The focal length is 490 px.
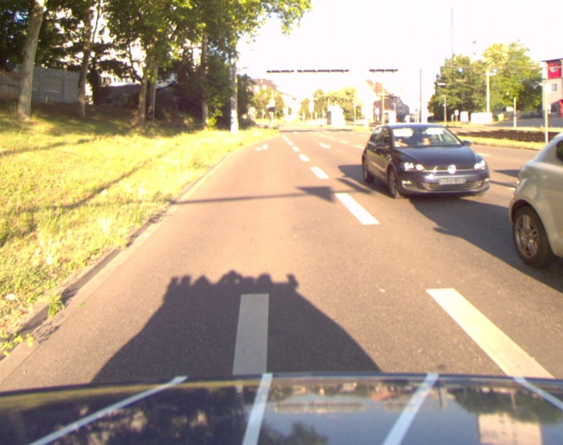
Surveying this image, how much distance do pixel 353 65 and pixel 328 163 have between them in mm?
24312

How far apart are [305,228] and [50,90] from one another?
117ft

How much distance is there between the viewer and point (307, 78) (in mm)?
40640

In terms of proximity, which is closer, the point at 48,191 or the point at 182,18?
the point at 48,191

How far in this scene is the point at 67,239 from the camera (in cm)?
693

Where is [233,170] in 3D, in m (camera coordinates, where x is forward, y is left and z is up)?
(16.81, 1.68, 1.82)

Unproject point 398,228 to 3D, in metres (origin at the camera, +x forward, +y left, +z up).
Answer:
(7.77, -1.80, -0.05)

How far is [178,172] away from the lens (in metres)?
14.4

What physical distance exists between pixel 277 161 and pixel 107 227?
41.8 ft

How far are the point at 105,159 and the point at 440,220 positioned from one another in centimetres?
1134

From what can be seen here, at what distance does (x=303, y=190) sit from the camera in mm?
11818

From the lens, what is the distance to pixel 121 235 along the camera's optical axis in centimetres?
699

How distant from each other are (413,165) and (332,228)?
2.34 m

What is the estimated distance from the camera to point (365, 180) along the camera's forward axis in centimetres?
1209

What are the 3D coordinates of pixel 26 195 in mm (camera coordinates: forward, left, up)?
(8961, 4717, 514)

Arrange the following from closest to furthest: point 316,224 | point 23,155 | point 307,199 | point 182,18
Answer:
point 316,224
point 307,199
point 23,155
point 182,18

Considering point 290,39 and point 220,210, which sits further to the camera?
point 290,39

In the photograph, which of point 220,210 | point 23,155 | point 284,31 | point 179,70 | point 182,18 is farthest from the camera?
point 179,70

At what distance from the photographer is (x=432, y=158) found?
366 inches

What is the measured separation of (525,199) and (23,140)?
50.3ft

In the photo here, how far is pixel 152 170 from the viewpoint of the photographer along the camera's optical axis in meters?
15.5

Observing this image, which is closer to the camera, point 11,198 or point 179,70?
point 11,198

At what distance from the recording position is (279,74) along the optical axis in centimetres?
4045
